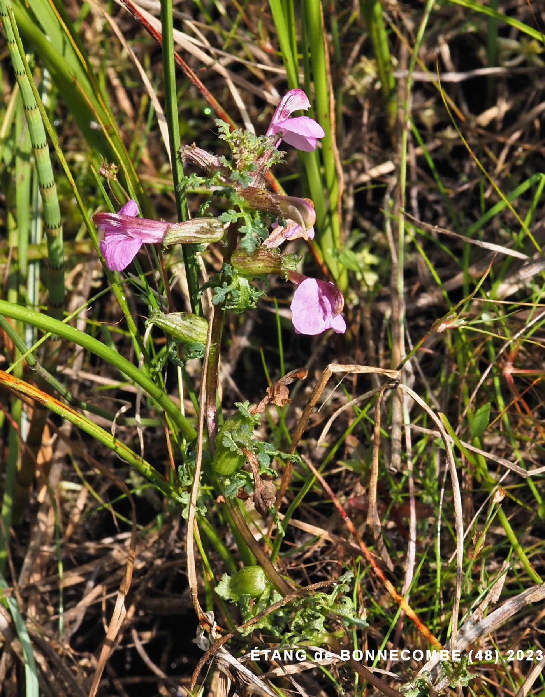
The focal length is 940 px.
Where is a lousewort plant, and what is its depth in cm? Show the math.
Position in the image: (240, 294)
Opposite edges: (223, 123), (269, 633)
Size in the image = sqrt((269 - 223)**2 + (633 - 123)**2) = 512 px
Actual size ~ 9.5 cm
Depth = focal length * actual size / size in the image = 940 * 9.5 / 512 = 17.4 cm
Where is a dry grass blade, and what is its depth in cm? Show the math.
Position in the image: (197, 481)
Opposite edges: (200, 620), (211, 305)
Size in the image = sqrt((211 - 200)**2 + (620 - 305)**2) = 315 px
Actual size ~ 6.0 cm
Depth = focal length * actual size / size in the image = 940 * 6.0 / 315 = 17.9 cm
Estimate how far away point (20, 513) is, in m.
0.250
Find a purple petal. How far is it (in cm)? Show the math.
Position in the image: (132, 226)
Opposite edges: (93, 219), (164, 233)
Size in the image = sqrt((164 - 93)**2 + (233 - 219)**2) = 72 px
Actual size ~ 1.3 cm
Depth = focal length * actual size / size in the image = 940 * 1.3 / 72 = 17.0 cm
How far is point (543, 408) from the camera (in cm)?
24.3
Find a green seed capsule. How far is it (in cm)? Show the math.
Position in the image: (224, 452)
Opposite edges: (224, 476), (234, 414)
Size in the image = sqrt((234 - 224)**2 + (476 - 414)**2) = 63 px
Actual size ~ 1.2 cm
Depth = focal length * actual size / size in the image = 940 * 1.2 / 63 = 17.9 cm
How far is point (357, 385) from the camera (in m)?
0.257
